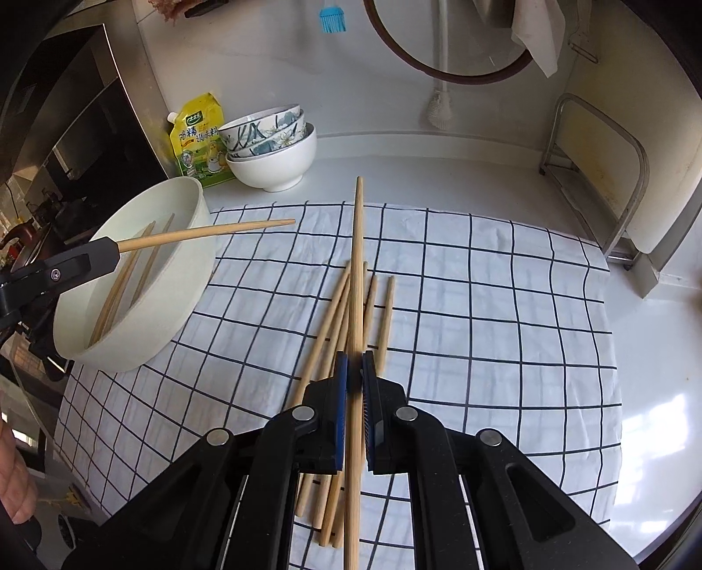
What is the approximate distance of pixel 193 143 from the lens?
0.369 meters

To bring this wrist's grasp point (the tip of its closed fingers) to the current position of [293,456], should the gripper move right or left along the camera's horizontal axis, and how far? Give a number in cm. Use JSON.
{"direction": "left", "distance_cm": 1.7}

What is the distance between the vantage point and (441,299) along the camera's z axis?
0.779 ft

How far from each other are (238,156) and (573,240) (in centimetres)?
42.4

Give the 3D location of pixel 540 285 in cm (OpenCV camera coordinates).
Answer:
(19.4, -1.4, 22.9)

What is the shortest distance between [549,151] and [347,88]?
345mm

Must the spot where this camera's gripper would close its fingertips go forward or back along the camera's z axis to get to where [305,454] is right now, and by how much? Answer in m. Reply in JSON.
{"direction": "back", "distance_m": 0.064}

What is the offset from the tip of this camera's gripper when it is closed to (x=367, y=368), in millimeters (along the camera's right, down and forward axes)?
(5, -9, -22)

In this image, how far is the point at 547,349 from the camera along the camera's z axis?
193mm

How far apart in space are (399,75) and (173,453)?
1.748ft

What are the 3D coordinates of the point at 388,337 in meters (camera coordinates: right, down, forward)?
(0.030, 0.032, 0.224)

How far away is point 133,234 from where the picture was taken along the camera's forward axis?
33.9 centimetres

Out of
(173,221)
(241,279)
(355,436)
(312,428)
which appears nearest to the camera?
(312,428)

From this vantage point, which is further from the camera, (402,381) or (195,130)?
(195,130)

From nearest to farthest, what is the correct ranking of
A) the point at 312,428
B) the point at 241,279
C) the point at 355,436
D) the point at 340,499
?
the point at 312,428, the point at 355,436, the point at 340,499, the point at 241,279

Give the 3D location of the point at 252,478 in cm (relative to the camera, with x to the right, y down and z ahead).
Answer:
(-2.4, 4.3, 5.1)

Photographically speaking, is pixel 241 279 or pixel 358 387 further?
pixel 241 279

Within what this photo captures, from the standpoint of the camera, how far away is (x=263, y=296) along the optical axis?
0.263 meters

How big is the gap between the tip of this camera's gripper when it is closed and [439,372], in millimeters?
101

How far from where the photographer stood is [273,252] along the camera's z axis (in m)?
0.293

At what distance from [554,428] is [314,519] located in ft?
0.655

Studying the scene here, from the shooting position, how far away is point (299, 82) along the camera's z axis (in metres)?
0.308

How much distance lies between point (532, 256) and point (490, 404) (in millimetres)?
159

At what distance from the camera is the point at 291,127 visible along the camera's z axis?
0.283 m

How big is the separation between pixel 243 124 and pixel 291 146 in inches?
2.72

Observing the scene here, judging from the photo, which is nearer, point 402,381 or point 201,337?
point 402,381

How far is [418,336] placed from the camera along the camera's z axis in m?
0.221
